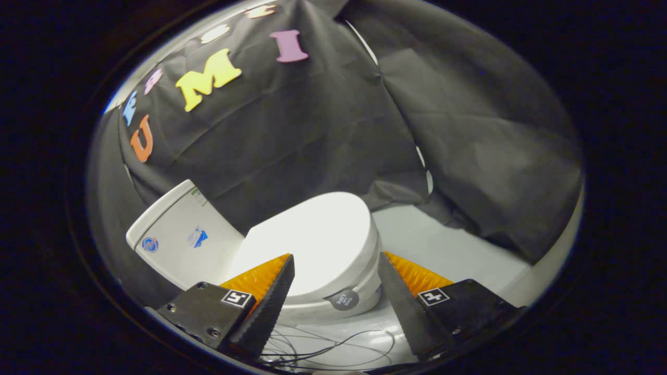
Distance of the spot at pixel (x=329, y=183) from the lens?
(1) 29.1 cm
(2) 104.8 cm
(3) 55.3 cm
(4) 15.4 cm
2
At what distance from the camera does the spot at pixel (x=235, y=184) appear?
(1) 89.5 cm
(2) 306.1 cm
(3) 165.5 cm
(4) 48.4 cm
1
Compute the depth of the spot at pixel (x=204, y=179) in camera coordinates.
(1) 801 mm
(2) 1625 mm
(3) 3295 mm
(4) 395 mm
1
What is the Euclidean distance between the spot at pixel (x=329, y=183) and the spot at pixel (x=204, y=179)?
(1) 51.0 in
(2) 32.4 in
2
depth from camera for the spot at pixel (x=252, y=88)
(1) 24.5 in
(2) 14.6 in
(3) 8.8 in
1
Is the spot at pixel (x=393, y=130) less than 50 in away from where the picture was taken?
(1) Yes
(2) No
1
